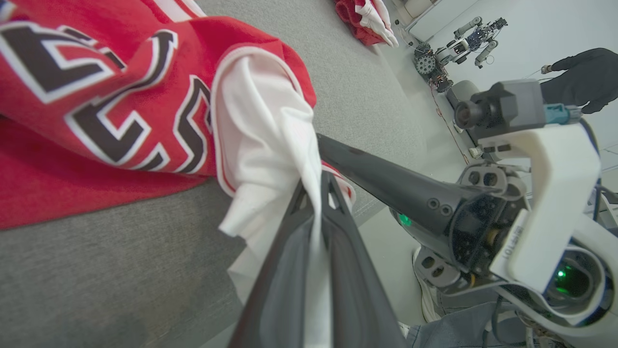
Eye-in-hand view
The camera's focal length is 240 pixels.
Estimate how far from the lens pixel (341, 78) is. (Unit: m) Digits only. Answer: 0.299
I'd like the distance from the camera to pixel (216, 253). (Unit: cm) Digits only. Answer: 13.9
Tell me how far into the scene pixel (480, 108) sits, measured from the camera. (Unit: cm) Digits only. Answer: 13.0
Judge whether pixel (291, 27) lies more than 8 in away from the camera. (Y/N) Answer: Y
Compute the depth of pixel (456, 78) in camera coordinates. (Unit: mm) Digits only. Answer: 2961
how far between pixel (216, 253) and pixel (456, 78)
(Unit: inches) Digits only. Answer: 142.5
